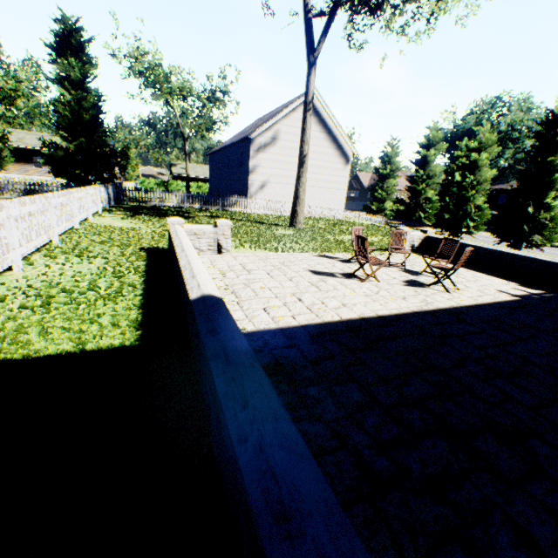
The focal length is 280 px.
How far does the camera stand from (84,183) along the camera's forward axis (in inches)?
847

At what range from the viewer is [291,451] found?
136 cm

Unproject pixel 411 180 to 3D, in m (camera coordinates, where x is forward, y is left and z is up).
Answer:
(30.55, -14.56, 10.83)

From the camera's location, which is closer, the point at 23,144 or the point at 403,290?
the point at 403,290

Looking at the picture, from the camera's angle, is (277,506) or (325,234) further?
(325,234)

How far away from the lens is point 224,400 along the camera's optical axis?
5.60ft

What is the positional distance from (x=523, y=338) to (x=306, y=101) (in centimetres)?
1439

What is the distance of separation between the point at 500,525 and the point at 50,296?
619cm

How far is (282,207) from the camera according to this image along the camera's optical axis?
79.4 ft

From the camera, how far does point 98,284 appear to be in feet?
18.0

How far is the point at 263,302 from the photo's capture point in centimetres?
521

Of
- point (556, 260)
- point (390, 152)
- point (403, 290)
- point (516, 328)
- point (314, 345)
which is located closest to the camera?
point (314, 345)

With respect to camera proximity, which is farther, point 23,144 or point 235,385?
point 23,144

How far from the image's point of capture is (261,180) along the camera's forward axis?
2431 centimetres

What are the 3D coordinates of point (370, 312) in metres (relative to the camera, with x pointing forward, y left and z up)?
(5.23, -1.71, -0.63)

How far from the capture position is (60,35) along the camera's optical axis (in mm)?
18406

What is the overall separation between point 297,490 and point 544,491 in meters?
2.34

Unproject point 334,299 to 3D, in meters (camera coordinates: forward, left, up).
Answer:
(5.71, -1.13, -0.42)

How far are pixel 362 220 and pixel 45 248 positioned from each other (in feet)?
80.2

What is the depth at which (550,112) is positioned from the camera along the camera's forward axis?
781 inches

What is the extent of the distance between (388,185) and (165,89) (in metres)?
31.4

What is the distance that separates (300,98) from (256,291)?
22.9 m

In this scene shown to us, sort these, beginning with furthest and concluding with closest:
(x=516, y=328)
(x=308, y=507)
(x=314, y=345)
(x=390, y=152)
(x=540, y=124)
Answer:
(x=390, y=152), (x=540, y=124), (x=516, y=328), (x=314, y=345), (x=308, y=507)
